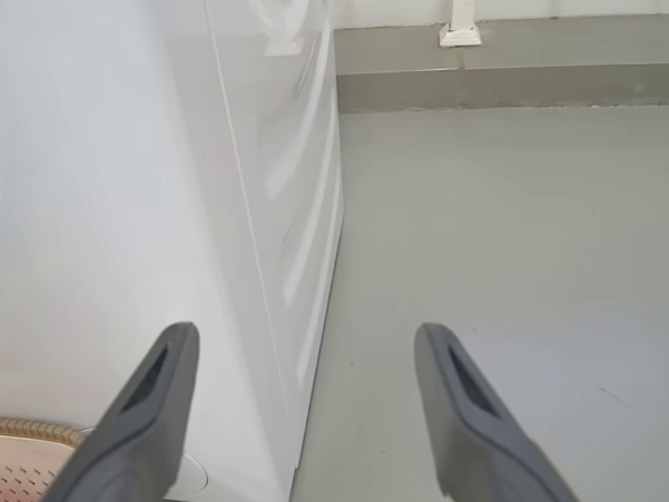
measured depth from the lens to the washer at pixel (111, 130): 213 mm
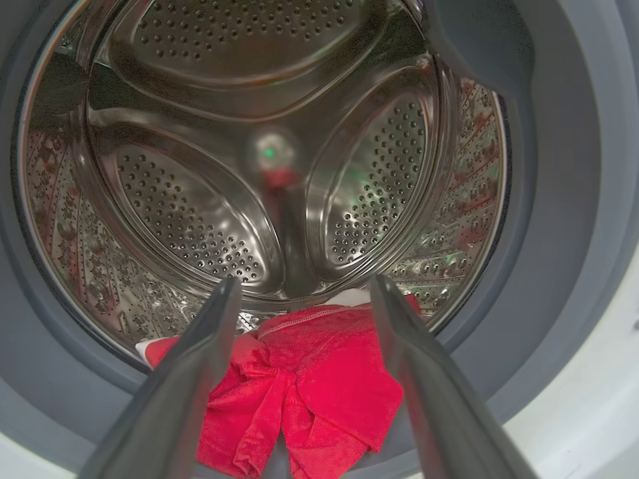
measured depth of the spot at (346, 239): 549 mm
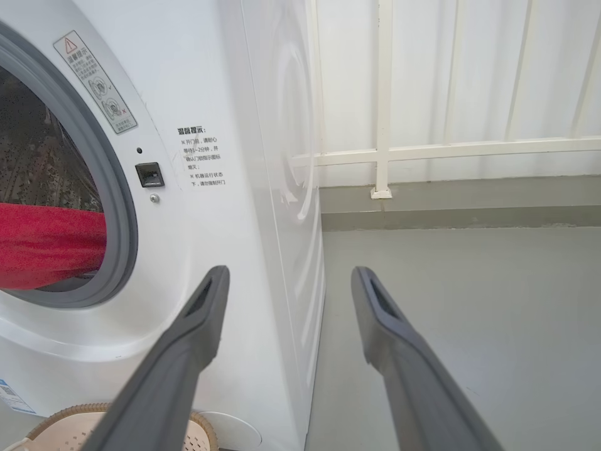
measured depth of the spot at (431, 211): 1040 mm
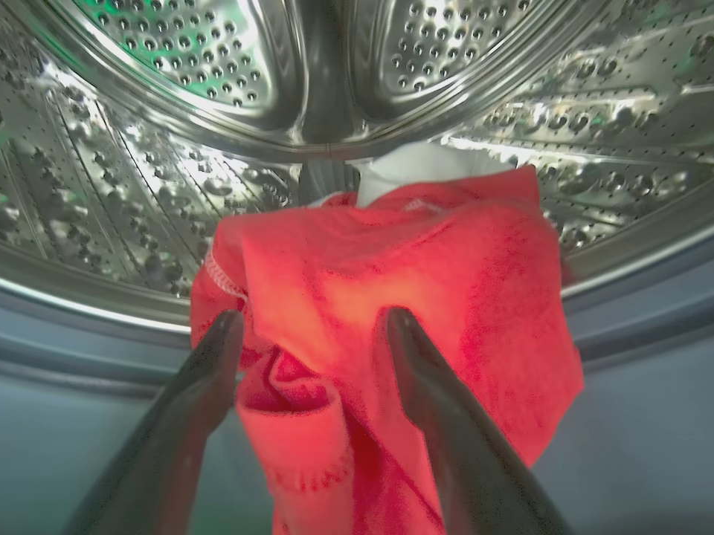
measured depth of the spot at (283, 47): 322 mm
